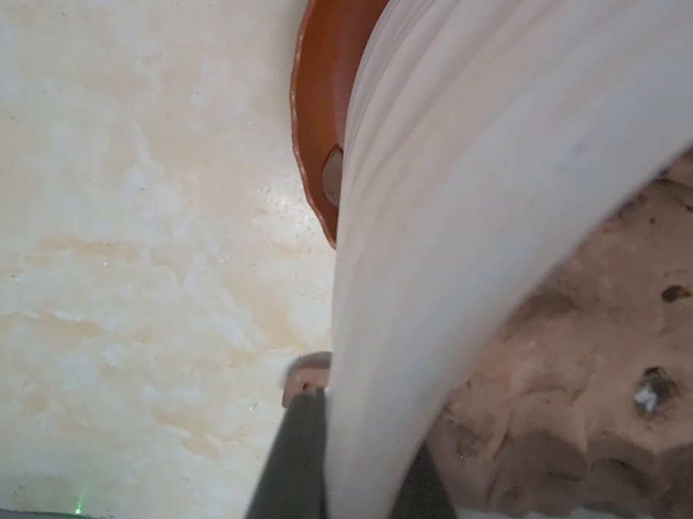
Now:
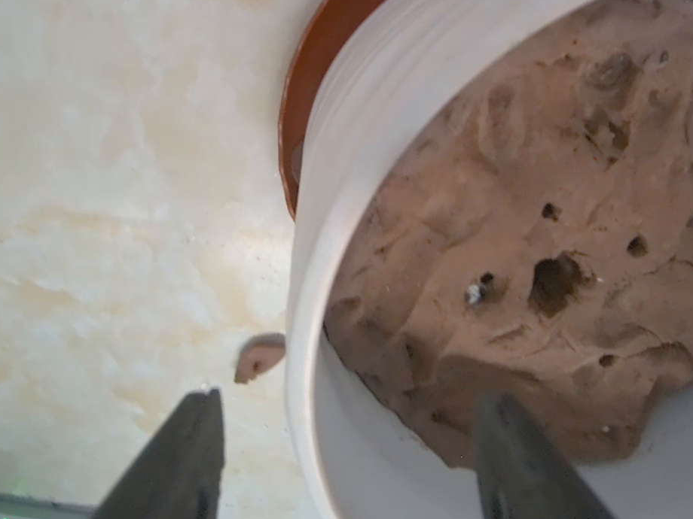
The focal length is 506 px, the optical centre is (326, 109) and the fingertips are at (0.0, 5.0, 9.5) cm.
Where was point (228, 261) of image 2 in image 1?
[262, 280]
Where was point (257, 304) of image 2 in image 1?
[300, 322]
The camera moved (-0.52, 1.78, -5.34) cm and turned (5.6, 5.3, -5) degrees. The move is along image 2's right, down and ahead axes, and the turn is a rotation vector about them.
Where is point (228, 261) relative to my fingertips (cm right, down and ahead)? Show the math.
In image 1: (262, 280)
Lens distortion: small
Corrected for the turn = (262, 280) rotated by (-5.6, -5.3, 5) degrees = (192, 332)
Shift in y = 332 - 261 = 71 px
Pixels from centre = 332 - 109 = 223 px
Depth = (focal length * move down - pixels from centre * move ahead) / shift = (506 * 1.78 - 223 * (-5.34)) / 71 = (900.68 - (-1190.82)) / 71 = 2091.5 / 71 = 29.5 cm
Right of the camera ~ -5.7 cm
Down from the camera ~ 8.3 cm
Offset = (right, down, depth) - fingertips = (-5.7, 8.3, 29.5) - (0.0, 5.0, 9.5) = (-5.7, 3.3, 20.0) cm
Between the fingers? no
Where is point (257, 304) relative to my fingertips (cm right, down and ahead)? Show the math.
In image 1: (300, 322)
Lens distortion: small
Corrected for the turn = (300, 322) rotated by (-5.6, -5.3, 5) degrees = (228, 380)
Shift in y = 380 - 304 = 76 px
Pixels from centre = 380 - 109 = 271 px
Depth = (focal length * move down - pixels from centre * move ahead) / shift = (506 * 1.78 - 271 * (-5.34)) / 76 = (900.68 - (-1447.14)) / 76 = 2347.82 / 76 = 30.9 cm
Right of the camera ~ -4.2 cm
Down from the camera ~ 11.1 cm
Offset = (right, down, depth) - fingertips = (-4.2, 11.1, 30.9) - (0.0, 5.0, 9.5) = (-4.2, 6.1, 21.4) cm
Between the fingers? no
